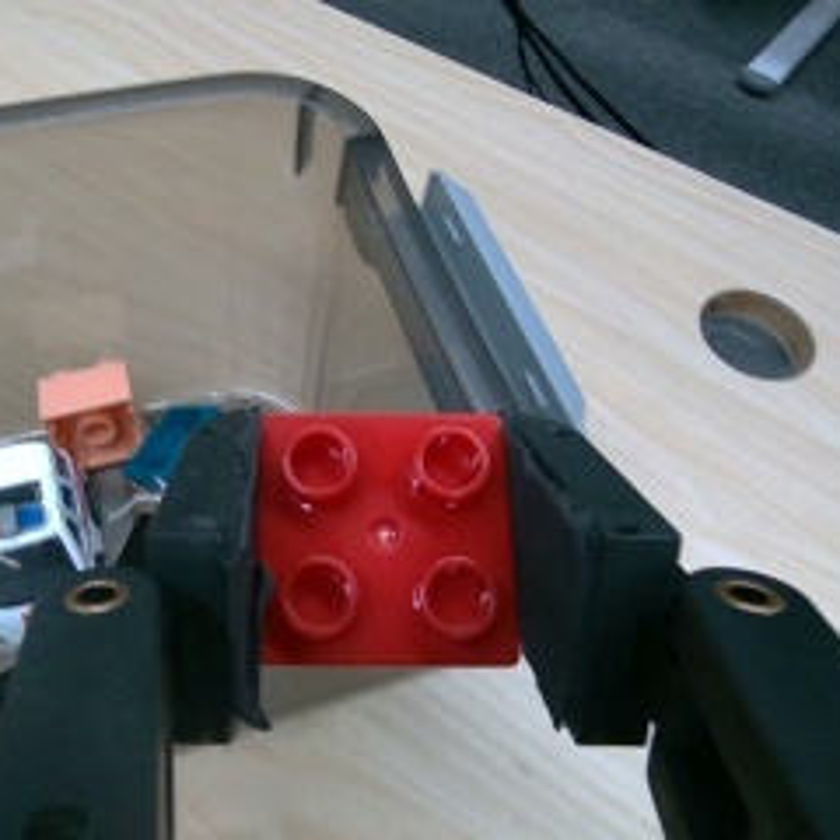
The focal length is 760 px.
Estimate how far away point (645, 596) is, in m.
0.072
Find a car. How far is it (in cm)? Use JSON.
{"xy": [22, 533], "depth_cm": 23.0}
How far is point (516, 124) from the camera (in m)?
0.402
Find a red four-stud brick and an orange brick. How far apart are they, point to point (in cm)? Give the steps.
Red four-stud brick: at (386, 533), depth ≈ 9.6 cm
Orange brick: at (92, 411), depth ≈ 26.8 cm
Gap across the image ≈ 8.9 cm
Depth gap = 26.8 - 9.6 = 17.2 cm
Total distance = √(gap across the image² + depth gap²) = √(8.9² + 17.2²) = 19.4 cm
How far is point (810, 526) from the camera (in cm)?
28.6
